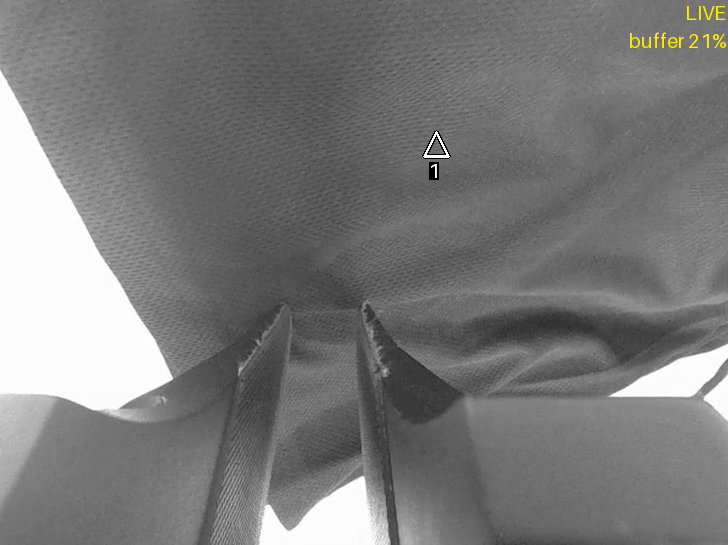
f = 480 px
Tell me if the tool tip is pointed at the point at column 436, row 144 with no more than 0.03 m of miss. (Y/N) N
